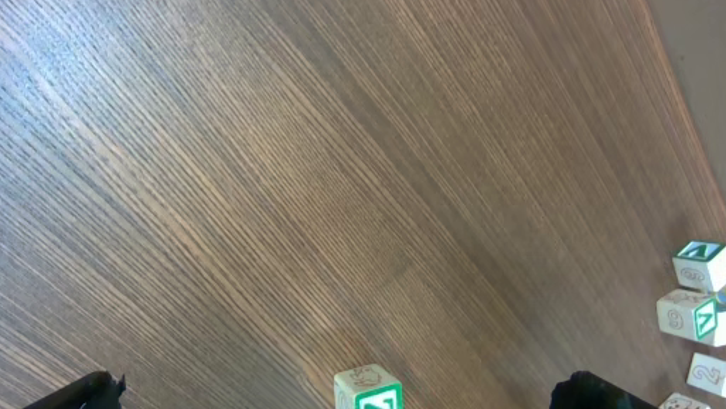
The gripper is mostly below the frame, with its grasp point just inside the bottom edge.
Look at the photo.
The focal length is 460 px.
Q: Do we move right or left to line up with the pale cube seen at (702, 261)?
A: Right
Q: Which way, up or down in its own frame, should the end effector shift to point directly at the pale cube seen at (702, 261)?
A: Down
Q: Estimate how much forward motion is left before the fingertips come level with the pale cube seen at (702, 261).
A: 25.7 centimeters
